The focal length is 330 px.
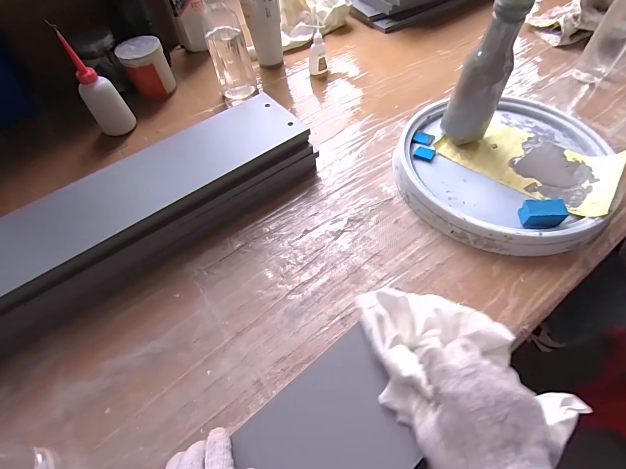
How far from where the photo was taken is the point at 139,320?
1.342 ft

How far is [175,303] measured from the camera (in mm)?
415

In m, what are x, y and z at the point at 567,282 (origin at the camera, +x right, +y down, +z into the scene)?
(0.309, 0.058, 0.396)

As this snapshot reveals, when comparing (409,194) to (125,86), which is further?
(125,86)

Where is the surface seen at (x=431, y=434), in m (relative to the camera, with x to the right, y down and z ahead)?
(0.096, 0.161, 0.262)

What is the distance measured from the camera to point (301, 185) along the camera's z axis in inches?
20.55

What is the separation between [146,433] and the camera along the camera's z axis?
0.333 metres

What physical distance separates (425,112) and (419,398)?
1.457 feet

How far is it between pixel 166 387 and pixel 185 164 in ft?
1.237

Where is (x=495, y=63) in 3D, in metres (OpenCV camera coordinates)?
(0.230, -0.216, 0.411)

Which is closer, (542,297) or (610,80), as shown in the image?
(542,297)

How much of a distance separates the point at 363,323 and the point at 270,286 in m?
0.130

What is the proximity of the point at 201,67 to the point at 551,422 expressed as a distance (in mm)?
862

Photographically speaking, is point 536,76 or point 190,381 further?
point 536,76

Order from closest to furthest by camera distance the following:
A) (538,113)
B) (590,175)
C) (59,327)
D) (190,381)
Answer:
(190,381)
(59,327)
(590,175)
(538,113)

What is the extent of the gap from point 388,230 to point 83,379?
0.413 metres

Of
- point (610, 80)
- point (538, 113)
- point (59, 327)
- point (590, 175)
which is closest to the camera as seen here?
point (59, 327)

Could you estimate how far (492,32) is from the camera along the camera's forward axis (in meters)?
0.392

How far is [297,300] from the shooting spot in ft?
1.322

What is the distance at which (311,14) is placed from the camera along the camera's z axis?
2.634ft

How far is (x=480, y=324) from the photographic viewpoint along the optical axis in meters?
0.316

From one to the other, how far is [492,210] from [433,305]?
189mm

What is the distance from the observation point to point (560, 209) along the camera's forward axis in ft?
1.302
